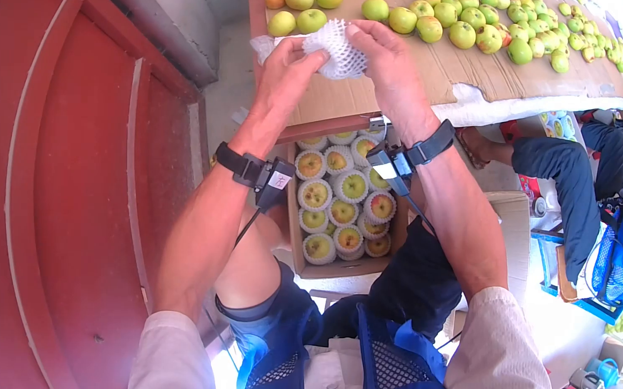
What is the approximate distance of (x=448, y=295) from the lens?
356mm

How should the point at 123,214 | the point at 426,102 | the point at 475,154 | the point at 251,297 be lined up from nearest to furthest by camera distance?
the point at 426,102
the point at 251,297
the point at 123,214
the point at 475,154

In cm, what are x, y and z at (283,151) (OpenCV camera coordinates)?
(-6.6, -10.1, 59.9)

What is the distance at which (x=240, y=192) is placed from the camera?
0.30 m

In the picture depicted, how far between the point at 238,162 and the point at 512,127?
100.4cm

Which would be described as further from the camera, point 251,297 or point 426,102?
point 251,297

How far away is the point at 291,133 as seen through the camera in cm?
44.7

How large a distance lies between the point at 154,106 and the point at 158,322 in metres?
0.62

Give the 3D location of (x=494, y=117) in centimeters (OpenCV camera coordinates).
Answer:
(38.6, -15.9, 41.9)

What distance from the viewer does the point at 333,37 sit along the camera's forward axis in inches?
10.86

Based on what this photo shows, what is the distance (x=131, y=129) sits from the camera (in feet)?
1.57

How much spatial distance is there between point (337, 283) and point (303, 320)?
407 millimetres

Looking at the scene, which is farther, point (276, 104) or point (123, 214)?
point (123, 214)

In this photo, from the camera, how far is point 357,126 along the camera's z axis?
452 mm

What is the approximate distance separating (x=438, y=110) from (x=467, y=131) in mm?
487

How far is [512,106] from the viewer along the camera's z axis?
414 mm

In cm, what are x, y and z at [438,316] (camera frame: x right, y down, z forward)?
(22.2, 21.3, 37.0)

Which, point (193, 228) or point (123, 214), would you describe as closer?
point (193, 228)

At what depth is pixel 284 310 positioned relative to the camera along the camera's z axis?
42.0cm

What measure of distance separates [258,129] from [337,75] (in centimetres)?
12.9

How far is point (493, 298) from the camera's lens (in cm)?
23.2

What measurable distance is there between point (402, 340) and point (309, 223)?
0.41 metres

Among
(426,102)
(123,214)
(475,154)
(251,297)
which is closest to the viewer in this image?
(426,102)
